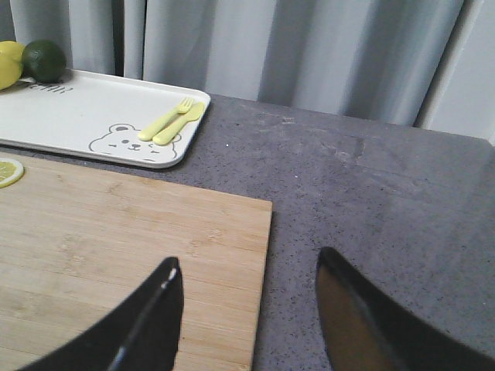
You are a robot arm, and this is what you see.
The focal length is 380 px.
For a person standing where the camera is and facing the same way, which hand, right or left, is farther from the wooden cutting board located at x=87, y=232?
[A] right [B] left
A
If I pad the canvas so the wooden cutting board located at x=87, y=232 ends up centred, which side needs no padding, left or right?
[A] left [B] right
B
If this image were spun half a turn, would the gripper appear left of the lemon located at x=16, y=166?
[A] yes [B] no
A
